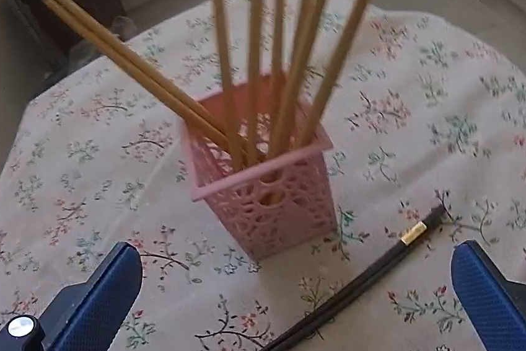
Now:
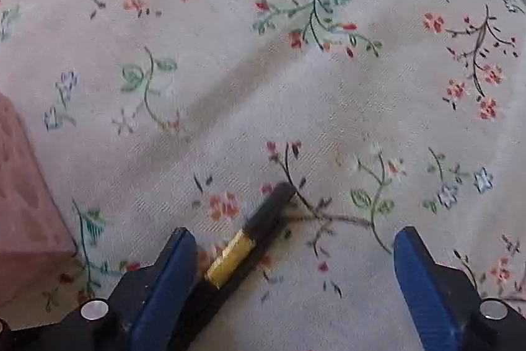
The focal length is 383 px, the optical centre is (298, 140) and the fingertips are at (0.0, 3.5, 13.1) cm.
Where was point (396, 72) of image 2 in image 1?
[497, 164]
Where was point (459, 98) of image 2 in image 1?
out of view
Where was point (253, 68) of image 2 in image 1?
[429, 159]
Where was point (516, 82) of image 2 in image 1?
out of view
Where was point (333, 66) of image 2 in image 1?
[466, 160]
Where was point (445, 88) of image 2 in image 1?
[523, 172]
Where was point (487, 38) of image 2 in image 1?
out of view
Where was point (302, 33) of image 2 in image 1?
[452, 145]
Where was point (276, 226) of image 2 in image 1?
[435, 225]
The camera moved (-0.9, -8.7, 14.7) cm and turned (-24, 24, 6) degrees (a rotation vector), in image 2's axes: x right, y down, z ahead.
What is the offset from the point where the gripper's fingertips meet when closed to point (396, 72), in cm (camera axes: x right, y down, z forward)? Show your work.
In image 1: (497, 164)
Lens distortion: significant, but it mostly cancels in the depth
With the camera's turn undone = (497, 164) rotated by (24, -24, -6) degrees = (319, -10)
Shift in y = -10 - 72 = -82 px
Pixels from centre = -10 - 140 = -150 px
Depth = (focal length · move down - pixels from centre · move ahead) / shift = (383 · (-8.7) - (-150) · 14.7) / (-82) = (-3332.1 - (-2205)) / (-82) = -1127.1 / (-82) = 13.7 cm
Right of the camera ≈ 3.7 cm
Down from the camera ≈ -2.5 cm
From the fingertips = (right, down, depth) - fingertips = (3.7, -2.5, 13.7) - (0.0, 3.5, 13.1) = (3.7, -6.0, 0.6) cm
Would the fingertips close on that exact spot? no
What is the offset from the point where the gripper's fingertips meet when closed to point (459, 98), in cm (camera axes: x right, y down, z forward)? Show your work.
In image 1: out of view, so can't triangulate
Depth by eye ≈ 14.9 cm
Right of the camera ≈ 6.7 cm
Down from the camera ≈ -1.8 cm
From the fingertips = (right, down, depth) - fingertips = (6.7, -1.8, 14.9) - (0.0, 3.5, 13.1) = (6.7, -5.3, 1.8) cm
Would the fingertips close on that exact spot? no
